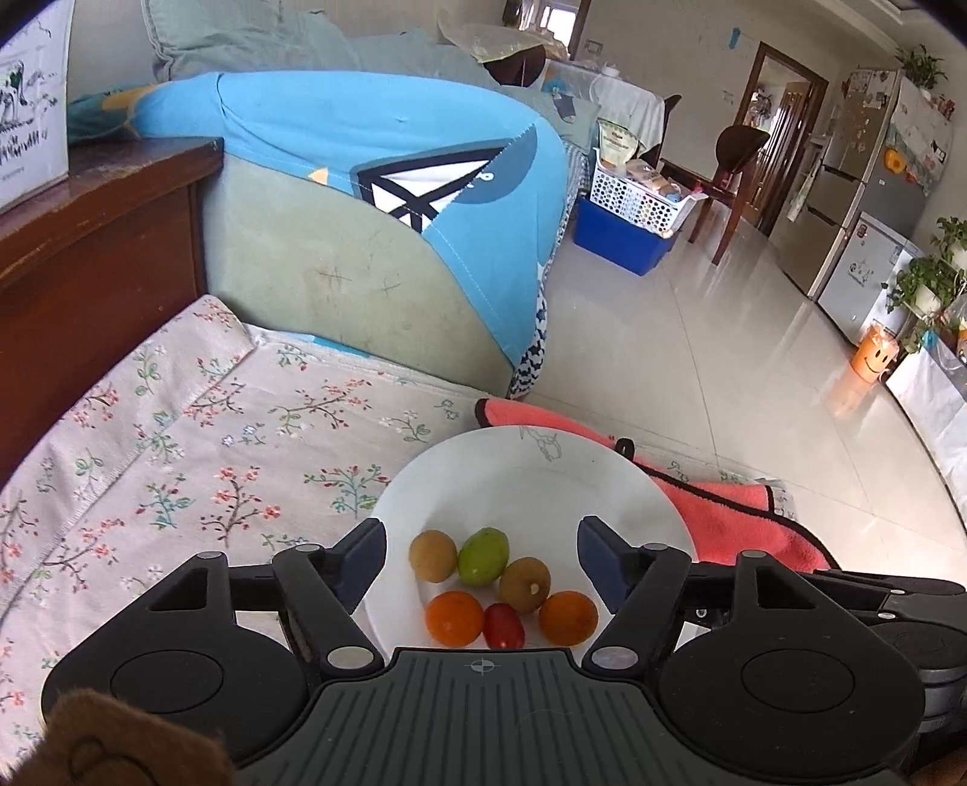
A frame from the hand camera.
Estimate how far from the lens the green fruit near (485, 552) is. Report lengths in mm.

approximately 239 mm

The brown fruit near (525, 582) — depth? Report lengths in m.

approximately 0.229 m

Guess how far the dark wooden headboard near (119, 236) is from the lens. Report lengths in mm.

approximately 234 mm

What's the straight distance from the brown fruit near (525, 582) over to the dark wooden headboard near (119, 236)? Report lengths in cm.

approximately 37.0 cm

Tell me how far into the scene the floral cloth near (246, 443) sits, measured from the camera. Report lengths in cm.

approximately 29.4 cm

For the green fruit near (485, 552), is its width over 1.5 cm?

yep

